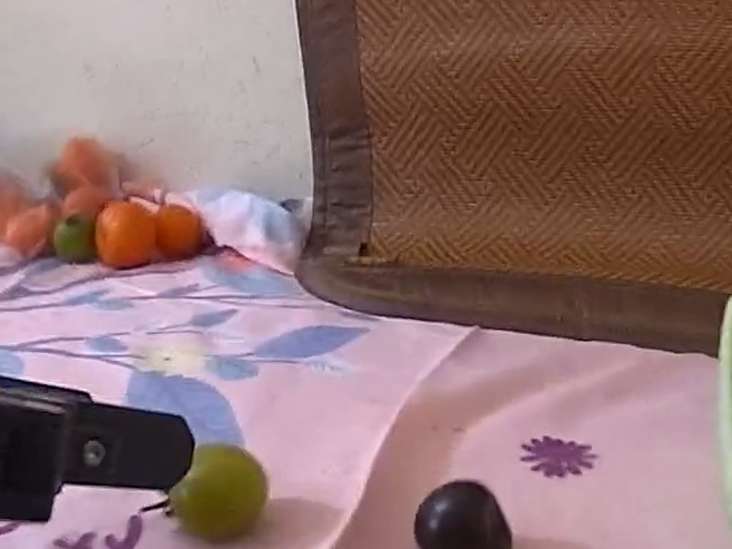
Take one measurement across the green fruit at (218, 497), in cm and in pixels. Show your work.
Physical size ~ 2.7 cm
Endpoints: (196, 535), (246, 451)
Size in pixels = sqrt((246 - 196)**2 + (535 - 451)**2) = 98 px
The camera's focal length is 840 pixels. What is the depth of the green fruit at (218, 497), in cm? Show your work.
Distance from the camera = focal length * physical size / size in pixels = 840 * 2.7 / 98 = 23.1 cm
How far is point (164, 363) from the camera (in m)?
0.333
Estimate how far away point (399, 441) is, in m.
0.270
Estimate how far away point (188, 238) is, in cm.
47.0
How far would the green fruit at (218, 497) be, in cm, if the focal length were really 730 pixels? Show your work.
Distance from the camera = focal length * physical size / size in pixels = 730 * 2.7 / 98 = 20.1 cm
